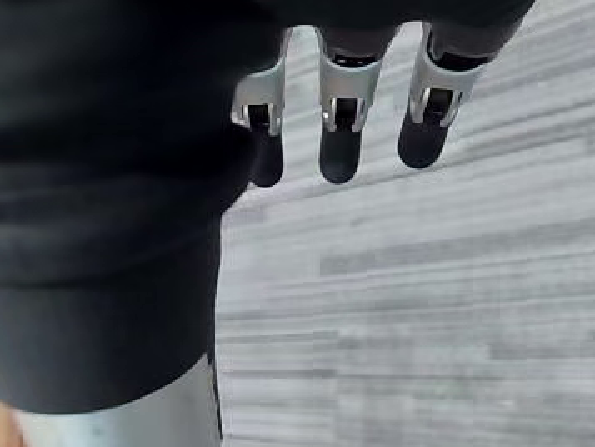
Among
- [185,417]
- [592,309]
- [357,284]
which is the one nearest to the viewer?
[185,417]

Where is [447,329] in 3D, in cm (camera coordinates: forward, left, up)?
(58.8, -18.0, -12.7)

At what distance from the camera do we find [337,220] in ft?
2.401

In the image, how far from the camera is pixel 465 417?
54.3 centimetres

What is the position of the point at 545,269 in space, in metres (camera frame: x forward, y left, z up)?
(0.553, -0.276, -0.051)

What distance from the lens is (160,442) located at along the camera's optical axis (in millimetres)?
64

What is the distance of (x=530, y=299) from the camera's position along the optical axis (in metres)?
0.550

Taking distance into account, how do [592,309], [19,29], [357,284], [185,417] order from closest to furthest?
[19,29] < [185,417] < [592,309] < [357,284]

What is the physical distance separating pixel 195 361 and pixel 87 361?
0.015 meters

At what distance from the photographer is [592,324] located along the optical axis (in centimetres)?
51.0

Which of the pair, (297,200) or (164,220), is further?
(297,200)

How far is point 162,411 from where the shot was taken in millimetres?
63

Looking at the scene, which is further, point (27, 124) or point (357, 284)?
point (357, 284)

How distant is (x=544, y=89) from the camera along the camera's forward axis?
2.052ft

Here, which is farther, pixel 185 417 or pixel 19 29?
pixel 185 417

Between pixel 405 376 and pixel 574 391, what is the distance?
0.182 m

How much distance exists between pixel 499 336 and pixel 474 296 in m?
0.055

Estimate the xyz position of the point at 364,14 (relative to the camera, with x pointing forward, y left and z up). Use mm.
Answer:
(65, -8, 25)

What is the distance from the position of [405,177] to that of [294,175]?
7.72 inches

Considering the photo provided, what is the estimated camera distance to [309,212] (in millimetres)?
768

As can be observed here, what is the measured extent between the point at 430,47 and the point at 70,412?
105 millimetres

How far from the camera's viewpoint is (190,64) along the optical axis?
4.7 cm

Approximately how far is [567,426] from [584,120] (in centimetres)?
33.9
